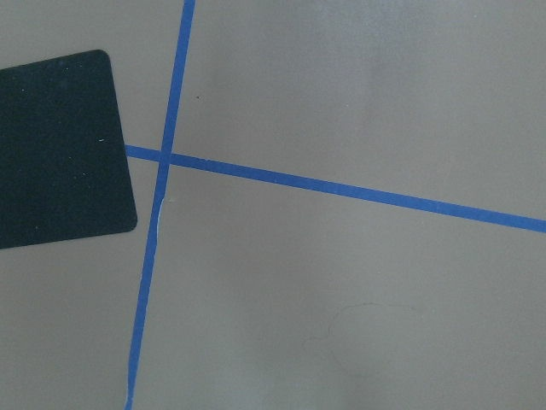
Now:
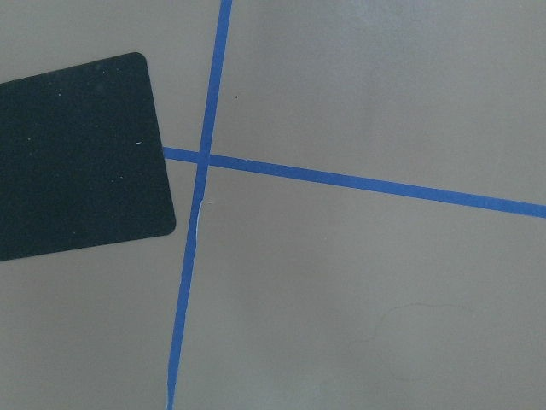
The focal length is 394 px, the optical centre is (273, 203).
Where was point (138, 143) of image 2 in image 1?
[100, 140]
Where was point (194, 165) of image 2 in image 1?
[156, 163]
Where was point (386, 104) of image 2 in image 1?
[344, 109]
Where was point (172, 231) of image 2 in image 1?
[133, 228]
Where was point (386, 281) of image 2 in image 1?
[340, 281]
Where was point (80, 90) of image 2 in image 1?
[43, 86]
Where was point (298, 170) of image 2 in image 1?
[257, 171]
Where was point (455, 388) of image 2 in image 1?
[405, 385]
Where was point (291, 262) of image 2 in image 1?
[249, 261]
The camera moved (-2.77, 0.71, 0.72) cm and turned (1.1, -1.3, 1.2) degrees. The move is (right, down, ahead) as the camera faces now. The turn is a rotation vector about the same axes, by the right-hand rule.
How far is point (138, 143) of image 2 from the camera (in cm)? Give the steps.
Match in image 1: (100, 140)
Lens distortion: small
Corrected for the turn = (100, 140) rotated by (-1.1, 1.3, -1.2) degrees = (110, 152)
Parallax in x = 110 − 138 = -28 px
Pixels from centre = 110 − 273 = -163 px
Depth = (focal length × move right − pixels from centre × move ahead) / parallax = (394 × (-2.77) − (-163) × 0.72) / (-28) = (-1091.38 − (-117.36)) / (-28) = -974.02 / (-28) = 34.8 cm
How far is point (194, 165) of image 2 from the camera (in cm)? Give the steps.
Match in image 1: (156, 163)
Lens distortion: small
Corrected for the turn = (156, 163) rotated by (-1.1, 1.3, -1.2) degrees = (165, 173)
Parallax in x = 165 − 194 = -29 px
Pixels from centre = 165 − 273 = -108 px
Depth = (focal length × move right − pixels from centre × move ahead) / parallax = (394 × (-2.77) − (-108) × 0.72) / (-29) = (-1091.38 − (-77.76)) / (-29) = -1013.62 / (-29) = 35.0 cm
